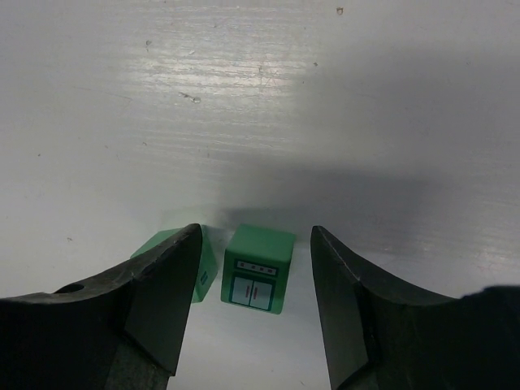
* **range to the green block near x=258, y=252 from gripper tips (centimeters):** 1.0
